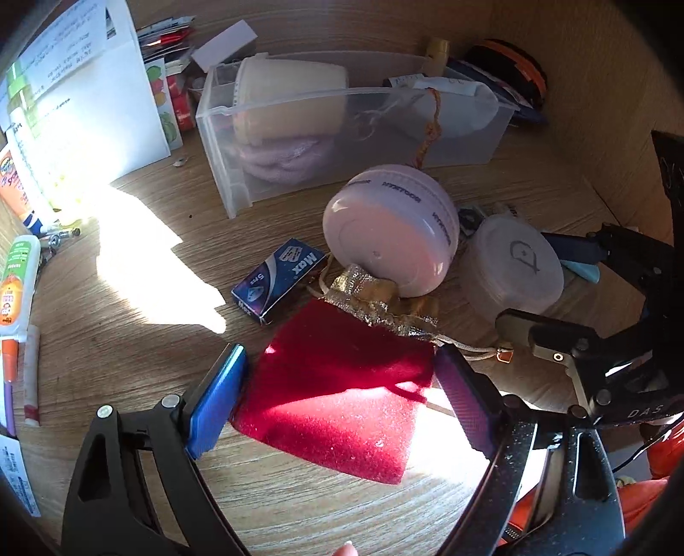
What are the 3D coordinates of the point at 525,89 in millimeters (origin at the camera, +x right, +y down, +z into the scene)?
(271, -279, 237)

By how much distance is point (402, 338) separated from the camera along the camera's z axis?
0.391ft

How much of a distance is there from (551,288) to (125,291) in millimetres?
266

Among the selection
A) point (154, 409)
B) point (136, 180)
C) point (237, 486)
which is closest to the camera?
point (154, 409)

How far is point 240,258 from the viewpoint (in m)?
0.152

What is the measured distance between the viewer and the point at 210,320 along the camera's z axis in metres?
0.131

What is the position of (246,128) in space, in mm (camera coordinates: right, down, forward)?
(-51, -81, 118)

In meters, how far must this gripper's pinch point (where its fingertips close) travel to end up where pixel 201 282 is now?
0.091

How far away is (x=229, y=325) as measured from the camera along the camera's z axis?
0.426 feet

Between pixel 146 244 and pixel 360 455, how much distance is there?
19.4cm

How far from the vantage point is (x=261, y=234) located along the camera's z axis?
161 mm

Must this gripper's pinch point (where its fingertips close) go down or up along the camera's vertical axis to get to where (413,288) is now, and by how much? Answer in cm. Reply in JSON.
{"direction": "up", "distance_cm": 3.0}

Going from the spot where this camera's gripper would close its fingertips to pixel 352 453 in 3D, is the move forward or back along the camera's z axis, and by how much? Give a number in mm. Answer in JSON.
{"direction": "back", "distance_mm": 36}

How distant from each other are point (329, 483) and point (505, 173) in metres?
0.284

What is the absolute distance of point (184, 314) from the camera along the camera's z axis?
0.431 ft

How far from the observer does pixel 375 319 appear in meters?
0.122

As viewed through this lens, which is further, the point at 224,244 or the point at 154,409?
the point at 224,244

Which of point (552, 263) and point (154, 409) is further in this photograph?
point (552, 263)

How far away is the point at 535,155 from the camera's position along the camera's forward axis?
0.811 ft

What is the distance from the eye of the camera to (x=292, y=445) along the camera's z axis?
9.5cm

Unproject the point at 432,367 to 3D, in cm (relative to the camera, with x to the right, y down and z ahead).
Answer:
(4.2, 4.1, 11.3)

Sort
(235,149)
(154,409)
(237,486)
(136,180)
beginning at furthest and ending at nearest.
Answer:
1. (136,180)
2. (235,149)
3. (237,486)
4. (154,409)

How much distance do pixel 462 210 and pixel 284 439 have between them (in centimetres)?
17.6

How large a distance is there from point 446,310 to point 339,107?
129 millimetres

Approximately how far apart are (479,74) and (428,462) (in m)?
0.443

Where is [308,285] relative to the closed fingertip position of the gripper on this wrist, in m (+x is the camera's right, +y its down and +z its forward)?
(-0.017, -0.031, 0.011)

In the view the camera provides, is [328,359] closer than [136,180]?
Yes
